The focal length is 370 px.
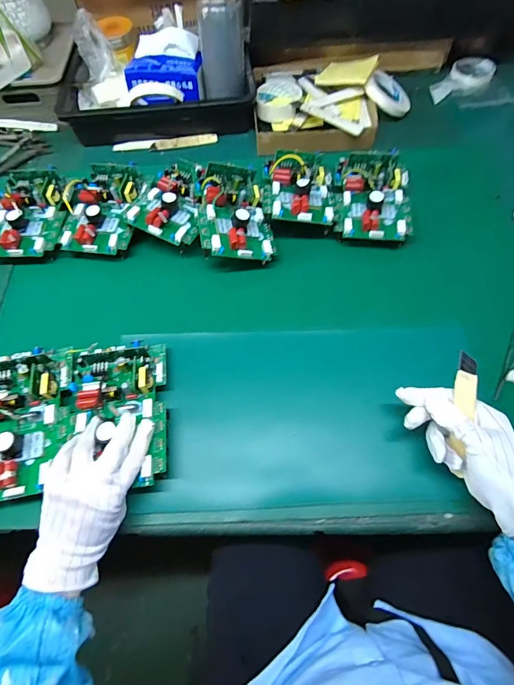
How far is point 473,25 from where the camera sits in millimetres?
774

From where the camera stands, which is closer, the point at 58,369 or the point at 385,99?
the point at 58,369

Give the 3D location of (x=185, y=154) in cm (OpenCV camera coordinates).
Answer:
(-14.1, -36.9, 71.6)

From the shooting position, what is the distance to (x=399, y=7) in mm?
731

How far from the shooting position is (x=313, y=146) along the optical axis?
678 mm

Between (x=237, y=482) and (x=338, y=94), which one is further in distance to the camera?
(x=338, y=94)

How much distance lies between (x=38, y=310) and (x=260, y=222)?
1.230 ft

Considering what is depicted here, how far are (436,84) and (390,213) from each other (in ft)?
1.485

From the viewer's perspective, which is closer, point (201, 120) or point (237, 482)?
point (237, 482)

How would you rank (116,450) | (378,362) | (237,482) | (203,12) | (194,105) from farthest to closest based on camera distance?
(194,105) → (203,12) → (378,362) → (237,482) → (116,450)

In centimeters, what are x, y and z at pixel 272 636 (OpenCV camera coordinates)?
(1.7, 35.2, 46.2)

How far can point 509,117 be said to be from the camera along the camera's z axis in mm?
725

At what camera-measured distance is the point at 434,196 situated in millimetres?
652

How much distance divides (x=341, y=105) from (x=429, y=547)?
2.537 ft

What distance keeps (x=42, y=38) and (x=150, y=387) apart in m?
0.791

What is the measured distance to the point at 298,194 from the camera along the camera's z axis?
21.93 inches

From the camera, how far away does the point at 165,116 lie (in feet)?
2.277

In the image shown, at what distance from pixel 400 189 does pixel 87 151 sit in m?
0.600

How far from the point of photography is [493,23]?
0.770 m

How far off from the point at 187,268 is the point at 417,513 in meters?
0.476

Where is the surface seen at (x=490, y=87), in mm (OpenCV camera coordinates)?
(479, -527, 772)

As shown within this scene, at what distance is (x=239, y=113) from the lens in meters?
0.692

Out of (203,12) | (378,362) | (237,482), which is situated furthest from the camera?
(203,12)
